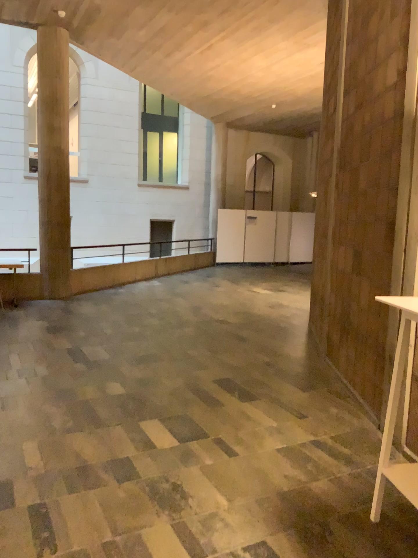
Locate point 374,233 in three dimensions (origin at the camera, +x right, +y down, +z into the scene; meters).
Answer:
(1.32, -0.35, 3.74)

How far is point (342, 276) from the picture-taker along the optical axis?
4.66m

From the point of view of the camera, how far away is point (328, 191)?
498 cm

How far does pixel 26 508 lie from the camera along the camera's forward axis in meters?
2.45

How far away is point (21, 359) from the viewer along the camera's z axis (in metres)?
4.90

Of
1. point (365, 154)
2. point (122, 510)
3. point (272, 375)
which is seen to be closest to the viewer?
point (122, 510)

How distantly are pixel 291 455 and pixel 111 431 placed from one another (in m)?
1.28

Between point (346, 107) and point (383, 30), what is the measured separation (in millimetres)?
934

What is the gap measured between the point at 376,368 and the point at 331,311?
1484 mm

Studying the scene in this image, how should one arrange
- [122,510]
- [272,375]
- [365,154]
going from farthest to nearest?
[272,375] > [365,154] > [122,510]

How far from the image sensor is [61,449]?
308cm

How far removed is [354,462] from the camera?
3053 mm

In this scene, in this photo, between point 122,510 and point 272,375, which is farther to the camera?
point 272,375

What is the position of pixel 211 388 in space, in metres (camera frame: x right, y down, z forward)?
(0.01, 1.01, 4.27)

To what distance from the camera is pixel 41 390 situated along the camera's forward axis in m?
4.09

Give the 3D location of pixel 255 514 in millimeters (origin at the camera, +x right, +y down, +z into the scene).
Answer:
(237, 1249, 2459)

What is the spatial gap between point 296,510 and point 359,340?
6.06 feet

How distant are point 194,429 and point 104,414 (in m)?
0.73

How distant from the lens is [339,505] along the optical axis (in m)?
2.56

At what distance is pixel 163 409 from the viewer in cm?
377

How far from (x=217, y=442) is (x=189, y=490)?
63 centimetres
